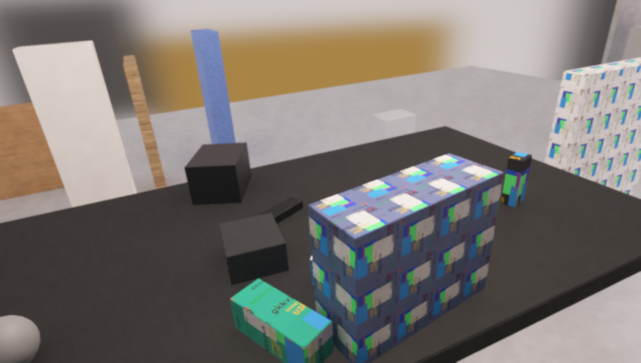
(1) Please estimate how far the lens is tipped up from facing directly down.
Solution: 64 deg
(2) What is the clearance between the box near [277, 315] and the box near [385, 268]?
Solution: 0.5 cm
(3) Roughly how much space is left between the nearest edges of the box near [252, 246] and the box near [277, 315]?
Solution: 5.1 cm
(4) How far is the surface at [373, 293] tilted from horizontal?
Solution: 90 deg
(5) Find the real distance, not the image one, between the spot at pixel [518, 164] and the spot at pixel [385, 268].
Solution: 37.2 cm
